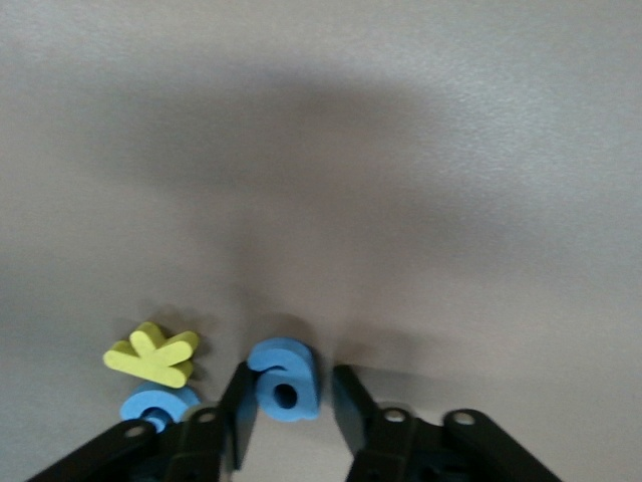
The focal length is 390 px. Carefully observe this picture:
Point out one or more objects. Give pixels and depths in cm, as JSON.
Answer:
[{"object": "blue letter", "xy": [286, 380], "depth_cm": 14.2}, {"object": "yellow letter", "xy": [153, 353], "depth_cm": 14.9}]

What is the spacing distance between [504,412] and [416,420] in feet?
0.18

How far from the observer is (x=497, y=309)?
0.452ft

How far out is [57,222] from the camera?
0.473 ft

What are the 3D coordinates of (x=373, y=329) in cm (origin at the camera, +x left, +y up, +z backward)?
(-1.9, -3.2, -14.4)

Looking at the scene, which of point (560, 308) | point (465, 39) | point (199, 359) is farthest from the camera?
point (199, 359)

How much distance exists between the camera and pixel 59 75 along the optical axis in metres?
0.13

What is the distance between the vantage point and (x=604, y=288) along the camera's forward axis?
0.433ft

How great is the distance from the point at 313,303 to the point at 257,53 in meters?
0.09

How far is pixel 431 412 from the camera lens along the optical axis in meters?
0.15

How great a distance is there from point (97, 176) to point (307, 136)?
7.7 cm

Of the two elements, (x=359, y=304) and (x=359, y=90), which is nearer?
(x=359, y=90)

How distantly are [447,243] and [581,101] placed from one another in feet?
0.19

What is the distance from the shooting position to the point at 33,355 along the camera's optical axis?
0.534ft

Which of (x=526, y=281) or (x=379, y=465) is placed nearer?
(x=379, y=465)

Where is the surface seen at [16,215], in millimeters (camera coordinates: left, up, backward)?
(116, 10, -145)

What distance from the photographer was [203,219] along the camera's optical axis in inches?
5.45

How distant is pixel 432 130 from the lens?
4.84 inches
